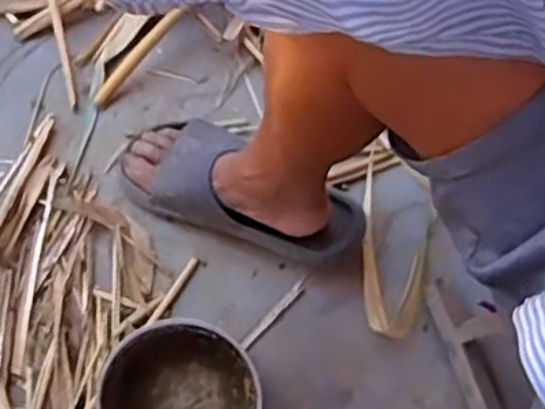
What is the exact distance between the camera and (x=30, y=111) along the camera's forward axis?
35.08 inches

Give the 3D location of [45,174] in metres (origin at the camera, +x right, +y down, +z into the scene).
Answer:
(-0.249, -0.032, 0.851)

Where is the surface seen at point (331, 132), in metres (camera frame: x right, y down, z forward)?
(0.043, -0.052, 0.572)

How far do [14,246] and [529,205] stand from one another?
22.43 inches

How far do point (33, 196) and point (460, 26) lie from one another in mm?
599

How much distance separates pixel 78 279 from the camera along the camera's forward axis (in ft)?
2.746

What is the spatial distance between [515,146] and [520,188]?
0.034 metres

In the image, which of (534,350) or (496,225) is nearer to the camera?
(534,350)

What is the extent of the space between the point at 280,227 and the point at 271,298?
0.333 feet

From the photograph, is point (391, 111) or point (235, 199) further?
point (235, 199)

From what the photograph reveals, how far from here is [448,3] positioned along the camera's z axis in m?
0.357

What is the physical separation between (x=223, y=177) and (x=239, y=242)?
110 millimetres

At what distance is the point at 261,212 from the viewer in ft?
2.575

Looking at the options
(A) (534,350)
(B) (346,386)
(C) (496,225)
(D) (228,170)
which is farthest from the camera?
(B) (346,386)

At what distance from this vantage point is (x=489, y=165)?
462 millimetres

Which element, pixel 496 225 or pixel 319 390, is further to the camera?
pixel 319 390

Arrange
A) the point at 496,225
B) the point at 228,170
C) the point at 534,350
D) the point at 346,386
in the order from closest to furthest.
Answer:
the point at 534,350, the point at 496,225, the point at 228,170, the point at 346,386

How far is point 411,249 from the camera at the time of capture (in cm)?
88.2

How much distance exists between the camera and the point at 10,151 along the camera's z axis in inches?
34.80

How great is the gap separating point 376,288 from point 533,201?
1.292 feet

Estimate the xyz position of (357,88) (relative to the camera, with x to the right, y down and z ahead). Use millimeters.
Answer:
(52, -71, 485)

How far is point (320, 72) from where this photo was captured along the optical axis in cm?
48.8

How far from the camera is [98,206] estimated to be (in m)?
0.841
